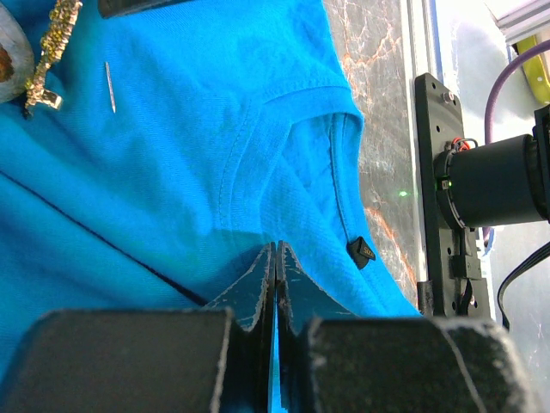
If the camera pans left, will the black tag located at (362,251) drift toward the middle of the frame?
No.
Could a small rightward step, from the camera's view, help line the gripper up with the black tag located at (362,251)?
Yes.
